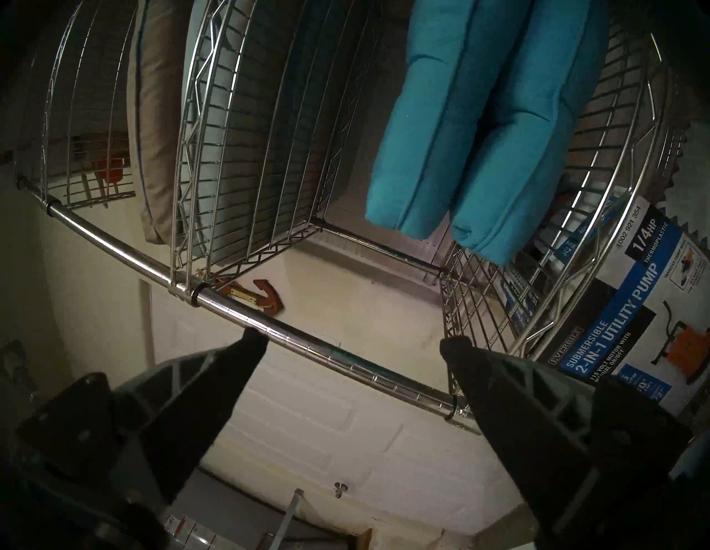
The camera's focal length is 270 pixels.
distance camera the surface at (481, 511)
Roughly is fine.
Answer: The z-distance from the camera to the surface at (481, 511) is 111 cm.
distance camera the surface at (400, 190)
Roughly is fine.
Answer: The z-distance from the camera to the surface at (400, 190) is 26 cm.
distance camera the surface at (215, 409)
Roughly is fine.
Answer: The z-distance from the camera to the surface at (215, 409) is 8 cm.
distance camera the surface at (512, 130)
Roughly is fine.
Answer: The z-distance from the camera to the surface at (512, 130) is 23 cm.
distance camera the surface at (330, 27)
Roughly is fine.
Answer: The z-distance from the camera to the surface at (330, 27) is 38 cm.
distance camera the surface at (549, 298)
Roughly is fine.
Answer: The z-distance from the camera to the surface at (549, 298) is 20 cm.
